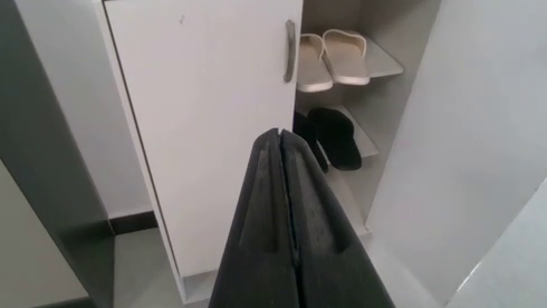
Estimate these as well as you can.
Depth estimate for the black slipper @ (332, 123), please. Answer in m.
~0.826m
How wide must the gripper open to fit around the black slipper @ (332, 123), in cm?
~7.7cm
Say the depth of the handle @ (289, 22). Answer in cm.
~47.6cm
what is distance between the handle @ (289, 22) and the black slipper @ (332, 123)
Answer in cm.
~38.7cm
